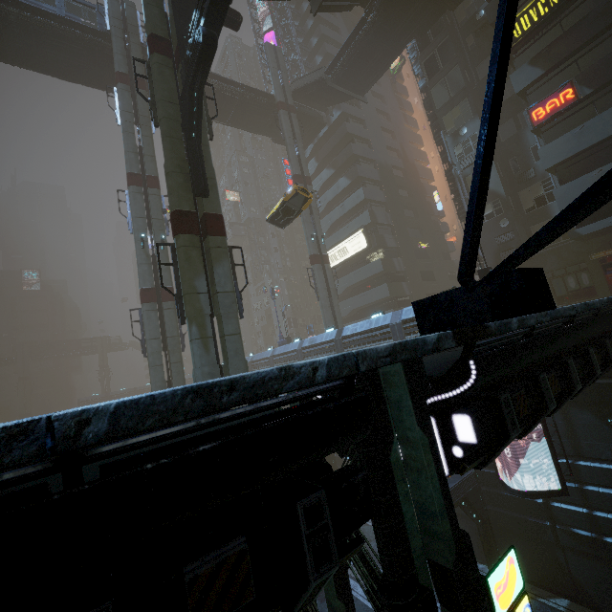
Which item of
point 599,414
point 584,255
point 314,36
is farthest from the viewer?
point 314,36

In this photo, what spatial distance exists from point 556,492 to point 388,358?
1634 centimetres

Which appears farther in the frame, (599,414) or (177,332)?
(177,332)

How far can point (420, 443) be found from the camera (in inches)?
142

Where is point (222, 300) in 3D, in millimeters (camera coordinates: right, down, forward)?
(-3497, -220, 12789)

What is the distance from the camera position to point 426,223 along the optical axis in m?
42.3

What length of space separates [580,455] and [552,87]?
2236 centimetres

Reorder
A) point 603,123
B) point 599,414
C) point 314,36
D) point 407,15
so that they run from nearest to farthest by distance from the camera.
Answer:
point 599,414 → point 603,123 → point 407,15 → point 314,36

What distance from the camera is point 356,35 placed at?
88.9ft

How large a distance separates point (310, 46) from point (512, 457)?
52209 millimetres

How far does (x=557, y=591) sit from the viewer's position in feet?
44.2

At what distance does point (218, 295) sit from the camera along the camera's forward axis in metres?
12.8

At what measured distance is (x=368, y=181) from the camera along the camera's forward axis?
38.2 metres

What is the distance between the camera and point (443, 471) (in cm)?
373

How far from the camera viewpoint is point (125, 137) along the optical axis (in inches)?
918

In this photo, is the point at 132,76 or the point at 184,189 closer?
the point at 184,189

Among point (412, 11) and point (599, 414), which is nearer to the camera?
point (599, 414)

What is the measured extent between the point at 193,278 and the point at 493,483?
56.6 ft

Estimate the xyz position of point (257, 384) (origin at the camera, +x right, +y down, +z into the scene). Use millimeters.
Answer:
(-203, 332, 1287)

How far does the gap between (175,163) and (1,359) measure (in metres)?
95.6

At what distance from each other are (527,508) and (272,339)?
5480 centimetres

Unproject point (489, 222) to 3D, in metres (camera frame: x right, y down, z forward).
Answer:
(14.85, -6.78, 24.81)

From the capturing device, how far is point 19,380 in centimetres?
7494
